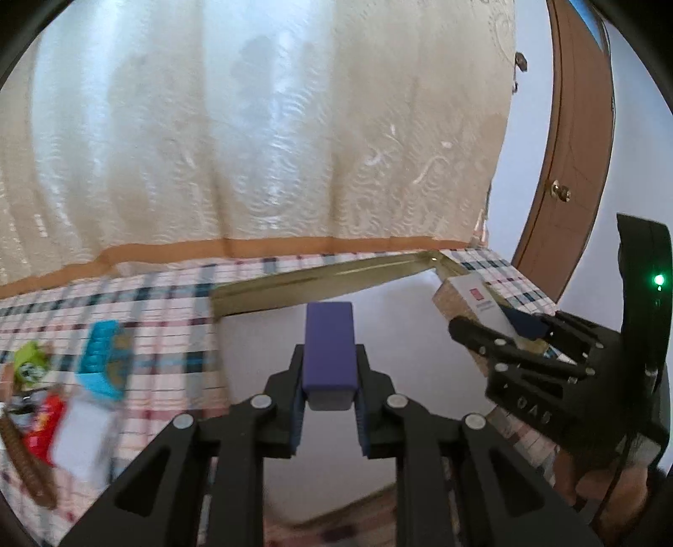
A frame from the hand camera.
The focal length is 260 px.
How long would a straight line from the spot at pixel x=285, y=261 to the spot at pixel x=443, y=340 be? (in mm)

Roughly 227 millimeters.

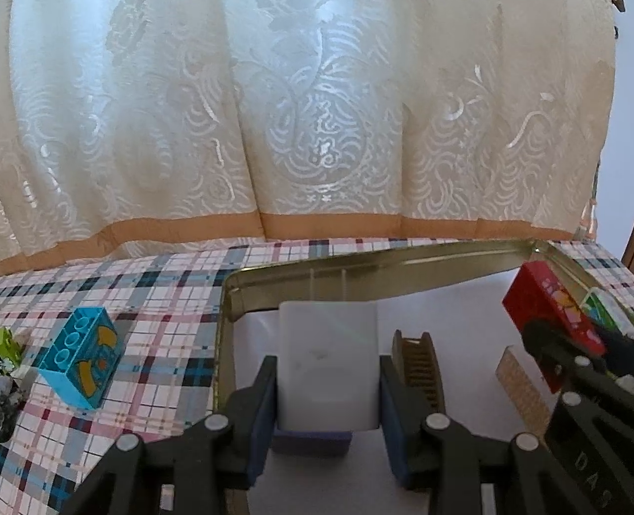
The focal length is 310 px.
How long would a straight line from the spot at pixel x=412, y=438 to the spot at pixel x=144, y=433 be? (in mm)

Roughly 157 millimeters.

